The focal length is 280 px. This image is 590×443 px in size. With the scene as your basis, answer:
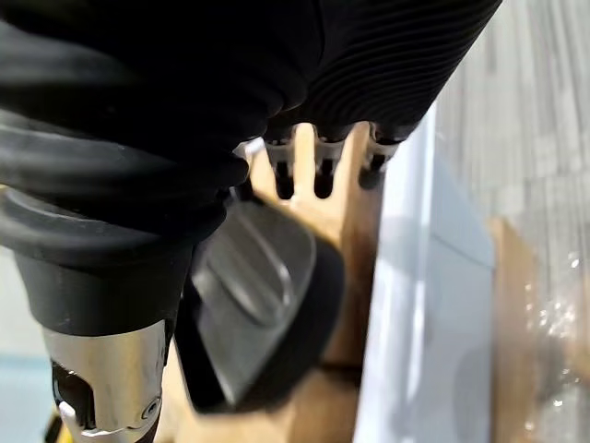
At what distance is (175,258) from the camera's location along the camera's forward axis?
0.210 feet

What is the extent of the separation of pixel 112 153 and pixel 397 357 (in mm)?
246

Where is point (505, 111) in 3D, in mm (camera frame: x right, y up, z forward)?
(497, 281, 643)

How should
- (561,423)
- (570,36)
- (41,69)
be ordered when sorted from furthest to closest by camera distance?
(570,36)
(561,423)
(41,69)

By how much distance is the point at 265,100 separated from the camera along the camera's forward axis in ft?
0.196

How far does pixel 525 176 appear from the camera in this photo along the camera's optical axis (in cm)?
56.8

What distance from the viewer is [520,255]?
0.525 m

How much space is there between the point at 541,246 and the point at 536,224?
0.044 metres

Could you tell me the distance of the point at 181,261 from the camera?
66 millimetres

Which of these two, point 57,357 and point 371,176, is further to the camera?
point 371,176

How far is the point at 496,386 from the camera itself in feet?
1.471

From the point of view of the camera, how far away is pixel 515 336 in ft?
1.605

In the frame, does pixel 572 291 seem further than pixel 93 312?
Yes

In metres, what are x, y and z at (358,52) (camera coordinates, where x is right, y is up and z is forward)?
(0.016, 0.041, 0.064)

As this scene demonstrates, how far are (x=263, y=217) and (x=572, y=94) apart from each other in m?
0.723

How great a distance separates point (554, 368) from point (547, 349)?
0.030 m

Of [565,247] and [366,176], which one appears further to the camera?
[565,247]

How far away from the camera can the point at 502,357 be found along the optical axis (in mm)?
472

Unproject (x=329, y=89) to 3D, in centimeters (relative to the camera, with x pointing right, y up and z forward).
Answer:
(1.1, 3.9, 7.6)

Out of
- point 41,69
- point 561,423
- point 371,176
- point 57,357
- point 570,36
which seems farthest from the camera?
point 570,36

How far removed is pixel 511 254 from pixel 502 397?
25.2 cm

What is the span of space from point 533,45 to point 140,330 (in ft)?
3.118

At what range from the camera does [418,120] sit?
3.75 inches
